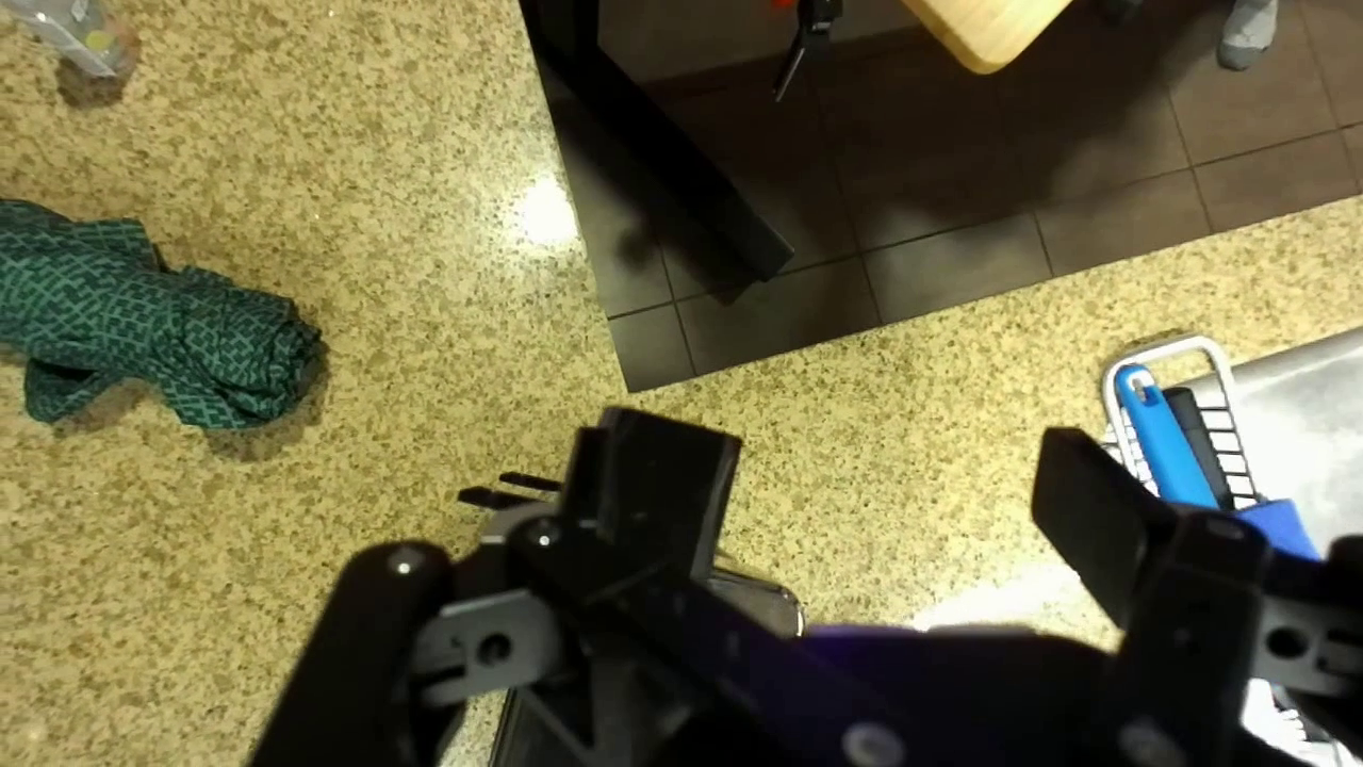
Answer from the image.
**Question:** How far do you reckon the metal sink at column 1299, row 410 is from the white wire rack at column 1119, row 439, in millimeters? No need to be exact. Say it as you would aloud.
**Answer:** one hundred forty-nine millimetres

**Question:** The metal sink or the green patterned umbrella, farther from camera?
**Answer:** the metal sink

